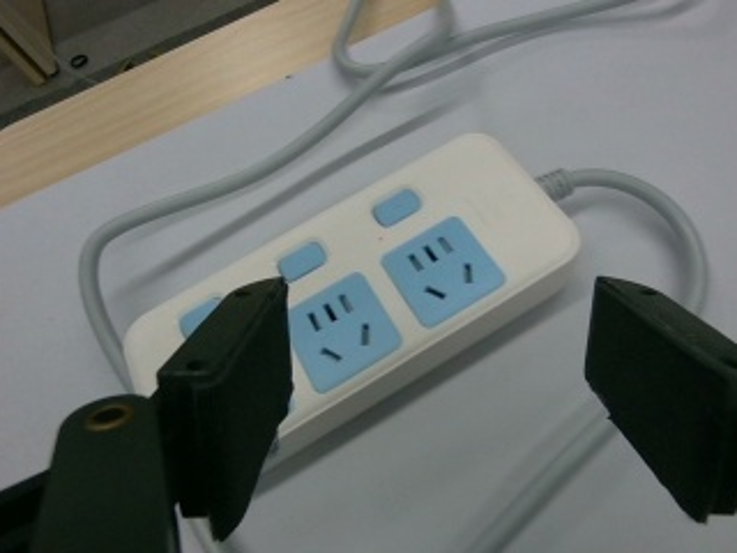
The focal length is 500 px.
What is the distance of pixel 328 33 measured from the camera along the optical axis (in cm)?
32.4

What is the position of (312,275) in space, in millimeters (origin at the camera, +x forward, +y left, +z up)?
(189, 21, 0)

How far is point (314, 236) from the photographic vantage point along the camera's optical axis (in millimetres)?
196

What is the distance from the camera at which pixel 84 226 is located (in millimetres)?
260

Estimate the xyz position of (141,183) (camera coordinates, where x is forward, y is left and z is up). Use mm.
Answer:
(266, 118, 49)

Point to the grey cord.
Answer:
[662, 201]

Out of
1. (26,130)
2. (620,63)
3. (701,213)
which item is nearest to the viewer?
(701,213)

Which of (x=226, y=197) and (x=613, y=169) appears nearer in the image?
(x=613, y=169)

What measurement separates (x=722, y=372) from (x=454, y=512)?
5.00 inches

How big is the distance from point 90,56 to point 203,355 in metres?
1.71

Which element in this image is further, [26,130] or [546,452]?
[26,130]

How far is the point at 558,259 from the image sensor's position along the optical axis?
17.2 cm

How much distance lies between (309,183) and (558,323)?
0.435 feet

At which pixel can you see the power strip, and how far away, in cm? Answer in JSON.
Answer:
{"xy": [374, 277], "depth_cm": 18.3}

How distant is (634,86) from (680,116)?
2.7 centimetres

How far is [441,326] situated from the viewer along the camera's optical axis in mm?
170

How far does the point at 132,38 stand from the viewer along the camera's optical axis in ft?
4.81

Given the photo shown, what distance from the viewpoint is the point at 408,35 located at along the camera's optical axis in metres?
0.28

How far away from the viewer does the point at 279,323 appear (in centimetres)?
9.4
